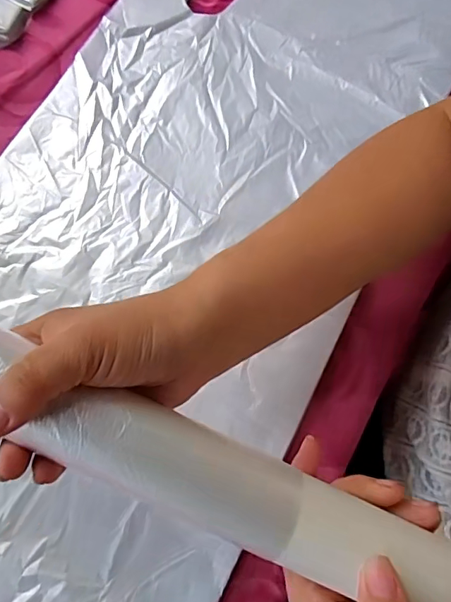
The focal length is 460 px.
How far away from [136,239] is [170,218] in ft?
0.103

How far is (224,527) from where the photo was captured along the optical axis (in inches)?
8.28

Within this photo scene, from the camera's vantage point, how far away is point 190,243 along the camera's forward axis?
35.4 centimetres

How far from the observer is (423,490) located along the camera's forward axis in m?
0.377

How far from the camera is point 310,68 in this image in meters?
0.391

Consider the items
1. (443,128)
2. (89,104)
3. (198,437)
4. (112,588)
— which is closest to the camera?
(198,437)

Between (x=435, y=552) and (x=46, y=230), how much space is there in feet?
1.043

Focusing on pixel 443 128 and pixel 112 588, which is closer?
pixel 443 128

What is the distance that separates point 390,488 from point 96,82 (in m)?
0.368

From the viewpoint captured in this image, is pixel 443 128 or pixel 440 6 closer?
pixel 443 128

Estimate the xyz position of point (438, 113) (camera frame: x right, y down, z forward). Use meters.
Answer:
(0.123, -0.112, 0.267)

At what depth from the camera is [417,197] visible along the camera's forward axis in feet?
0.837

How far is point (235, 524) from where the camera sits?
0.210 m

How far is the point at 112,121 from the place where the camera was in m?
0.378

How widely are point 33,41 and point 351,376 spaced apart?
39.8cm

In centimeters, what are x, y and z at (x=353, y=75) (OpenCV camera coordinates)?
(10.8, -19.7, 38.9)

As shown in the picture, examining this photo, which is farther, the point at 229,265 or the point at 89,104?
the point at 89,104

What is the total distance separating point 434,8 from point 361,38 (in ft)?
0.244

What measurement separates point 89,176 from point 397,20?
30.6cm

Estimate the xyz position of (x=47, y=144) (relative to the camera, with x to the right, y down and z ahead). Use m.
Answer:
(-0.148, -0.132, 0.367)

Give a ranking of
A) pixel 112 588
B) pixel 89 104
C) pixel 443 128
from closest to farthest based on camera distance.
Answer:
pixel 443 128
pixel 112 588
pixel 89 104

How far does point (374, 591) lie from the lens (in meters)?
0.196

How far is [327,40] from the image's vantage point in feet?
1.308
